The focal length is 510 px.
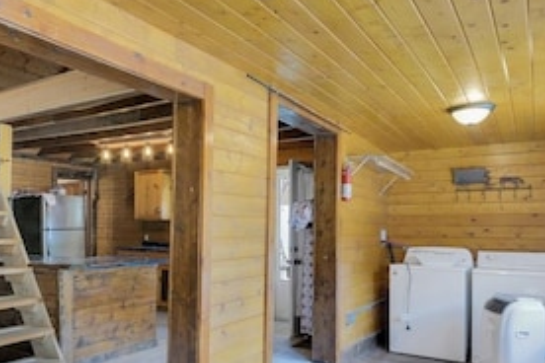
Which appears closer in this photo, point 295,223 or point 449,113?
point 449,113

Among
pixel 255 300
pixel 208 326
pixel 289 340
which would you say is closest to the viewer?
pixel 208 326

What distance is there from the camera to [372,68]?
3.13 meters

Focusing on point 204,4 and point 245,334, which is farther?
point 245,334

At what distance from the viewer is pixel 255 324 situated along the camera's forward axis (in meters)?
3.27

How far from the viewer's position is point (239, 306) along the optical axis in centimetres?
306

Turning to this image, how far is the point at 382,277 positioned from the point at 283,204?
145cm

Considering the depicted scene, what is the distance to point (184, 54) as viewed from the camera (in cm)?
258

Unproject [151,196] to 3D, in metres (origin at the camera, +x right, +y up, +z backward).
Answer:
(-1.85, -0.23, -7.37)

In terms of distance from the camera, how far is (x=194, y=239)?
2.69 meters

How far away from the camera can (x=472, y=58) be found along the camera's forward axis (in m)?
3.03

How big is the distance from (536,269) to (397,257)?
1442 mm

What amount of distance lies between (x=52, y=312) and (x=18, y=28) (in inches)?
120

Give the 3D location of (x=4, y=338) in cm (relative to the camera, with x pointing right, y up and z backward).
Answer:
(-192, -113, -338)

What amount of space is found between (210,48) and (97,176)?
610 cm

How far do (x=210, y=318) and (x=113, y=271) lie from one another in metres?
2.10

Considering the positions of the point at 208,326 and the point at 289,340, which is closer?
the point at 208,326

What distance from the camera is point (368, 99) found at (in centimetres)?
392

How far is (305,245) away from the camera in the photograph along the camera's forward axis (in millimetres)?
5710

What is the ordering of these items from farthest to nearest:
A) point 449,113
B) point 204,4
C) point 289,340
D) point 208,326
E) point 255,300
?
point 289,340 → point 449,113 → point 255,300 → point 208,326 → point 204,4

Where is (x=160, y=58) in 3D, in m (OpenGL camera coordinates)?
(-0.55, 0.59, -2.40)

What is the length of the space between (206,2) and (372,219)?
4.16 metres
